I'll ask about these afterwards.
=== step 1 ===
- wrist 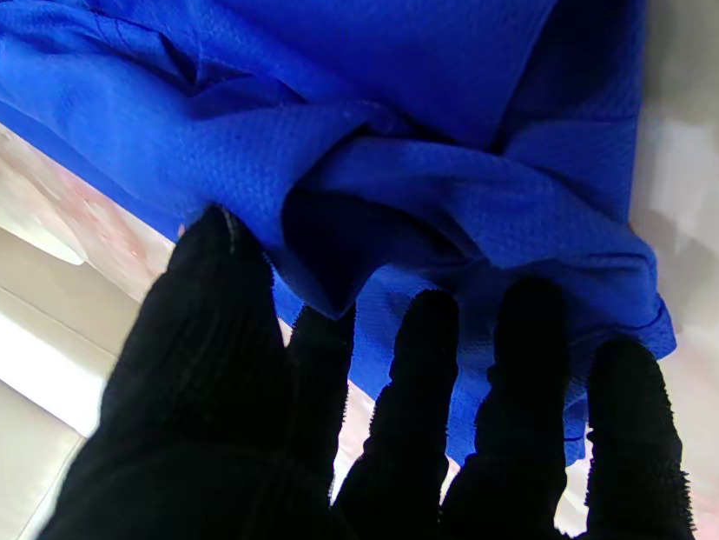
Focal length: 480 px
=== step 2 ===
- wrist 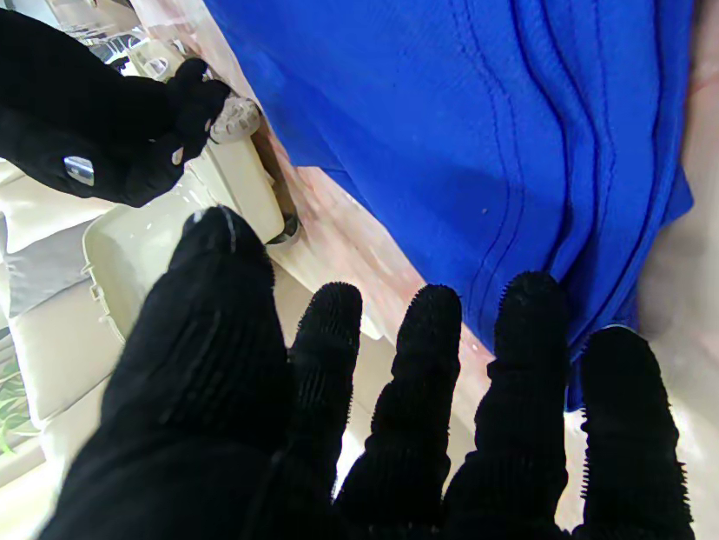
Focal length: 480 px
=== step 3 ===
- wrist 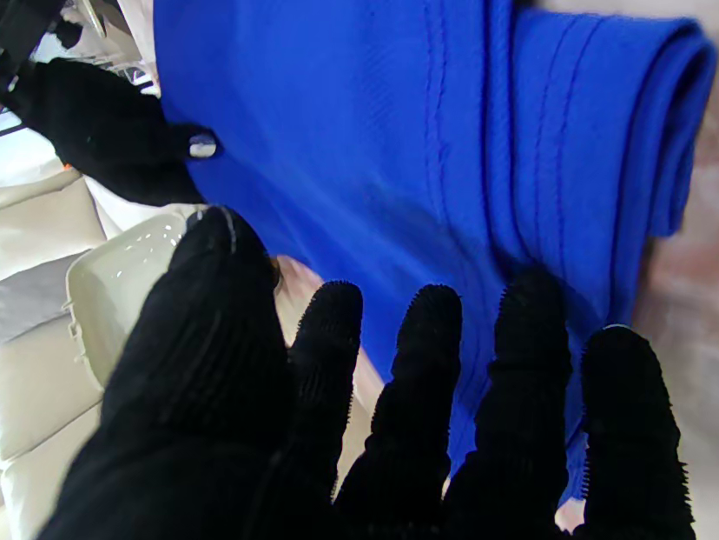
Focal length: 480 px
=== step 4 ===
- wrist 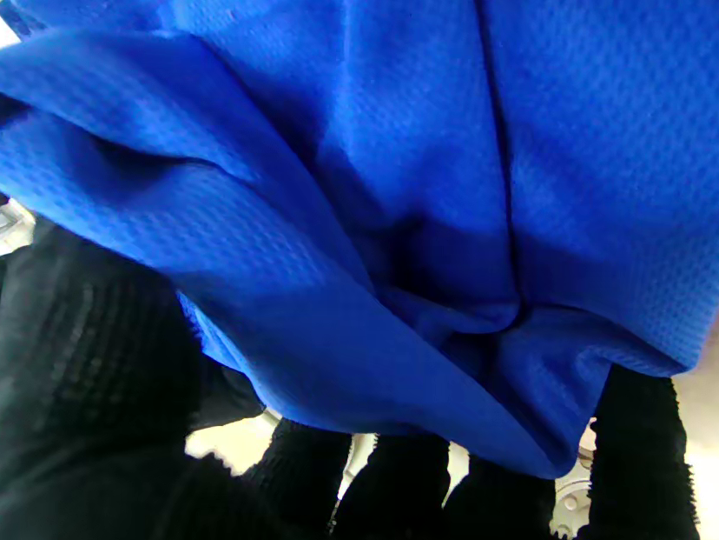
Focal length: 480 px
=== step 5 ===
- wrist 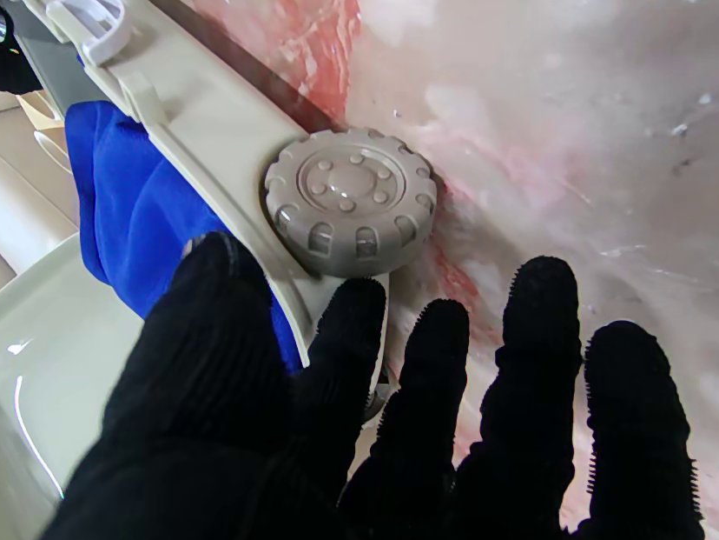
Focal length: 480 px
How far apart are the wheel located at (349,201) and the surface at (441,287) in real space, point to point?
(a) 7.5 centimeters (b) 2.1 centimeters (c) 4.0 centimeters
(a) 7.5 centimeters
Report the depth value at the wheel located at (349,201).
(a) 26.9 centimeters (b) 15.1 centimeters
(b) 15.1 centimeters
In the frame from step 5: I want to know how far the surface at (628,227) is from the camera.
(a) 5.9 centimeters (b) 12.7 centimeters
(b) 12.7 centimeters
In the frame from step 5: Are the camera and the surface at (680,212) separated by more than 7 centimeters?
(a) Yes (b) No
(a) Yes
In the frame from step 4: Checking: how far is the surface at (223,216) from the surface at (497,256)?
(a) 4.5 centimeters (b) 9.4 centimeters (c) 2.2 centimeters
(a) 4.5 centimeters
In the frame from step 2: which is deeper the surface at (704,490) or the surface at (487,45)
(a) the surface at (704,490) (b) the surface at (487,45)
(a) the surface at (704,490)
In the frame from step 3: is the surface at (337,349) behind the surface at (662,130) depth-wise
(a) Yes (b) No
(a) Yes
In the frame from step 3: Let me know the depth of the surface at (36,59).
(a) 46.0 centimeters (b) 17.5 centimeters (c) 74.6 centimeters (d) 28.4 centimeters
(d) 28.4 centimeters
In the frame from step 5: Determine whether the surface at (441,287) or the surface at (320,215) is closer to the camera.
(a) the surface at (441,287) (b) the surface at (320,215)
(b) the surface at (320,215)
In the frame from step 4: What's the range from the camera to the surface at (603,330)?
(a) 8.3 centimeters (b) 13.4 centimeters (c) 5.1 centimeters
(a) 8.3 centimeters
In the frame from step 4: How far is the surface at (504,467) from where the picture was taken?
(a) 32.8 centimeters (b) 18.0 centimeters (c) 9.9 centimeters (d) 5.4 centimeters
(c) 9.9 centimeters
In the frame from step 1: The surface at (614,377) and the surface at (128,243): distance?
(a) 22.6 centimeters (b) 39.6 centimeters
(b) 39.6 centimeters
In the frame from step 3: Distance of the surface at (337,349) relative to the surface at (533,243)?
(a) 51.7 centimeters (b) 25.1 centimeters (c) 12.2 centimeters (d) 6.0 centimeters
(d) 6.0 centimeters
